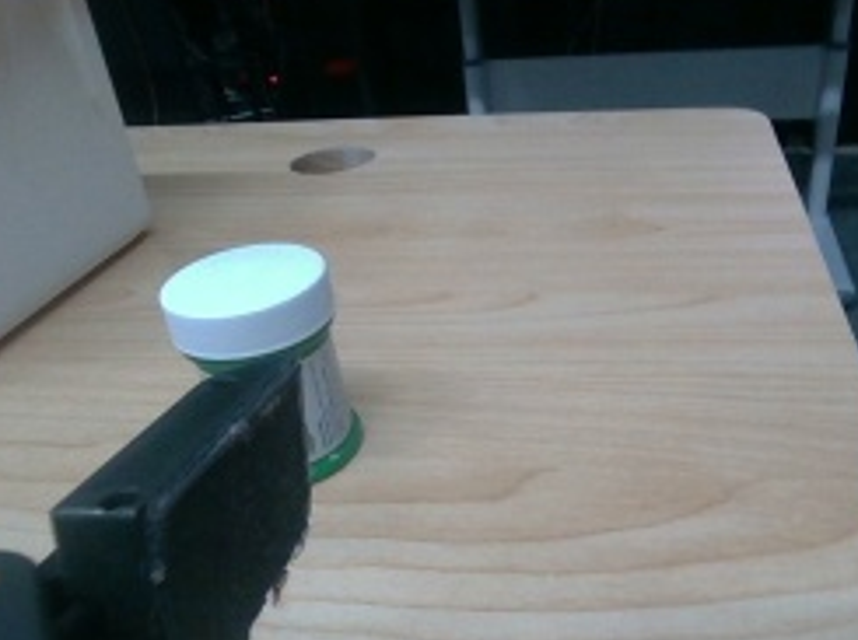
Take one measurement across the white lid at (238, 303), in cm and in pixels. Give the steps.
True span ≈ 3.8 cm
Edge pixels: (164, 318), (326, 286)
Apparent span = √((326 - 164)² + (318 - 286)²) = 165 px
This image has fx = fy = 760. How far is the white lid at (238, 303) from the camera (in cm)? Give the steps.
Depth = focal length × true span / apparent span = 760 × 3.8 / 165 = 17.5 cm
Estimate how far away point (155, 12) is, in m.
1.692
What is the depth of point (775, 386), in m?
0.230
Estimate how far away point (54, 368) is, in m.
0.265
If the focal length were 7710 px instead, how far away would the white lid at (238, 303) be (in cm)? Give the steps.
Depth = focal length × true span / apparent span = 7710 × 3.8 / 165 = 177.6 cm
